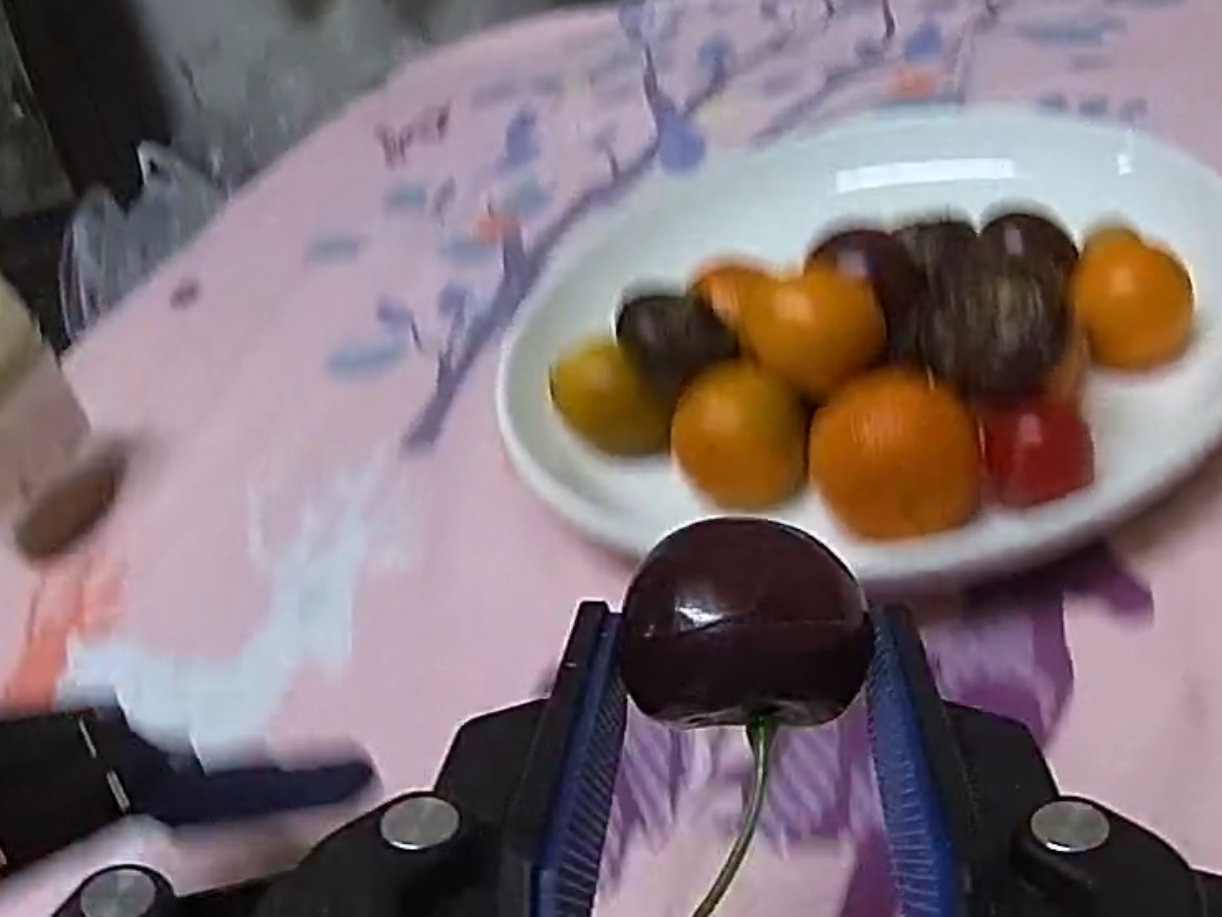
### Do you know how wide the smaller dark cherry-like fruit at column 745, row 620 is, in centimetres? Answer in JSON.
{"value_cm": 2.9}

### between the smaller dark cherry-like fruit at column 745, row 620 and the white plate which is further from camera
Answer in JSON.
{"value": "white plate"}

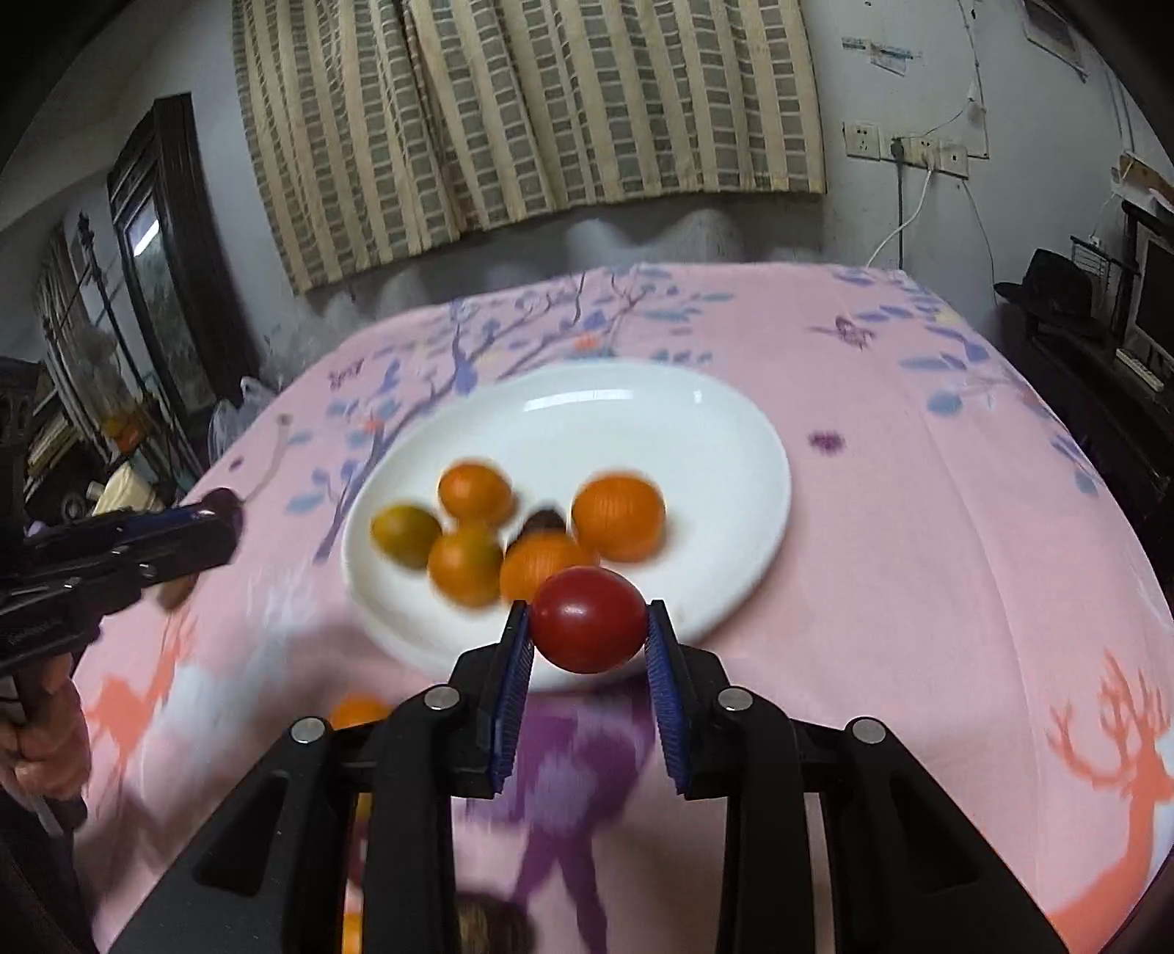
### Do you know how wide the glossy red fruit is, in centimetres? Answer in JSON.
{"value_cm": 3.0}

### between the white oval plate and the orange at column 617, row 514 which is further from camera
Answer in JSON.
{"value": "white oval plate"}

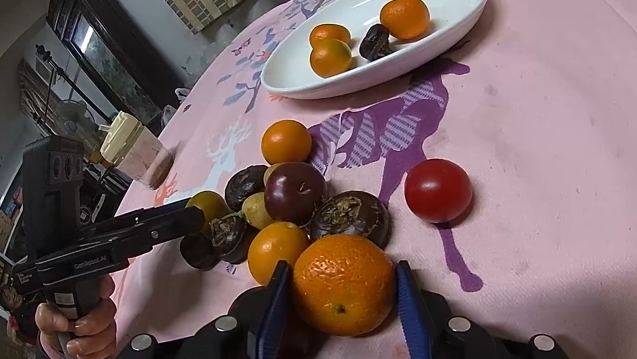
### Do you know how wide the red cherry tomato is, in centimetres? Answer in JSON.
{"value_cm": 3.0}

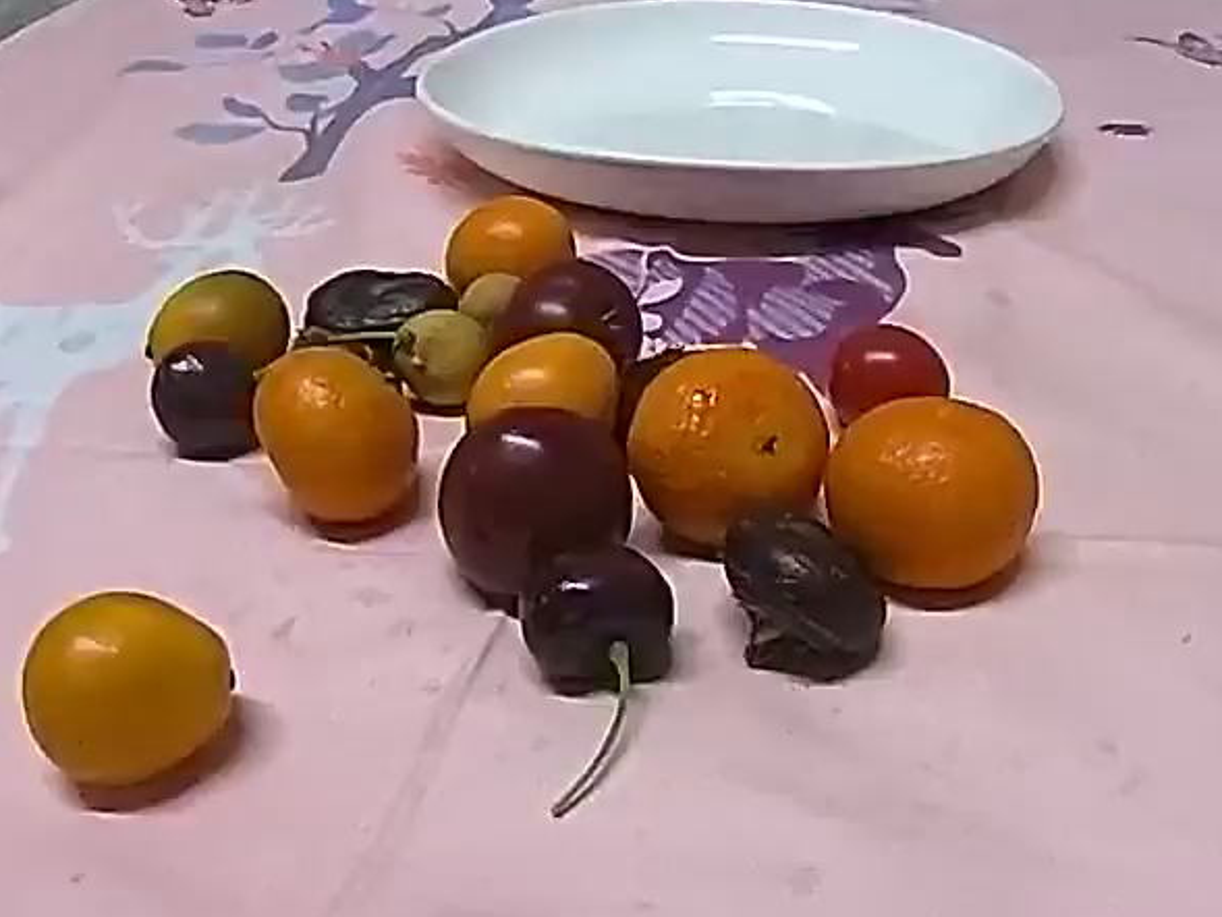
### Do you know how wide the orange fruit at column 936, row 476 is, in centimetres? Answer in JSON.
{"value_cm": 4.4}

